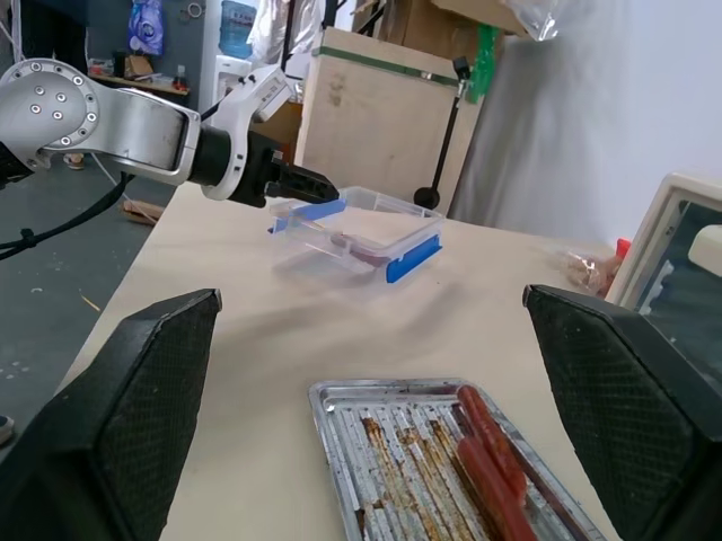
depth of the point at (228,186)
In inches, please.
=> 13.6 inches
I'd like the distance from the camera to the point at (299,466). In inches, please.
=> 10.3 inches
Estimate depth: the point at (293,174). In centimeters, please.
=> 38.9 centimeters
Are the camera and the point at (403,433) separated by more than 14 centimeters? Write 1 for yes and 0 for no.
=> 1
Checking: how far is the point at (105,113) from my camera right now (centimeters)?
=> 29.0 centimeters
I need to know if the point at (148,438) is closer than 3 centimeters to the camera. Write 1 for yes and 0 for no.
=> 0
